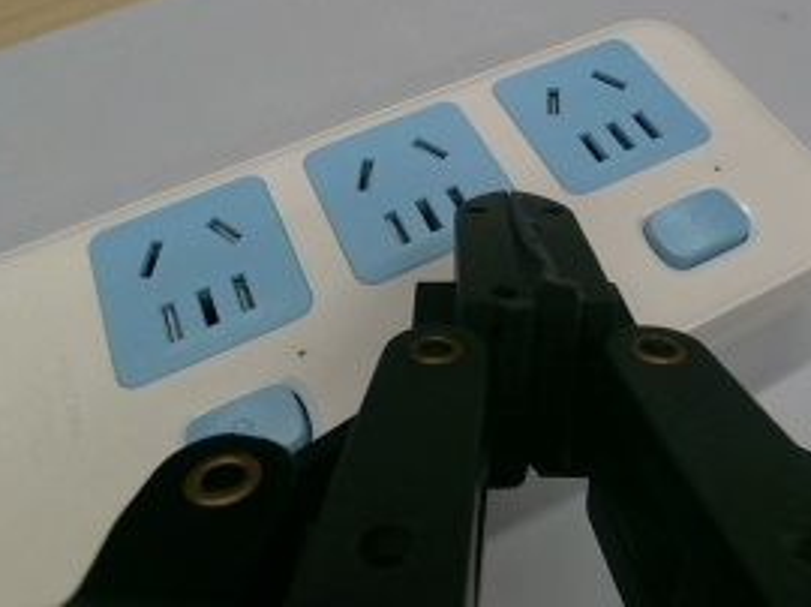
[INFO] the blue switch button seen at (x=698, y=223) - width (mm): 12
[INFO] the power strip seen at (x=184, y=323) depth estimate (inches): 4.3
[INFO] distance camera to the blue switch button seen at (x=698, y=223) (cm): 11.6
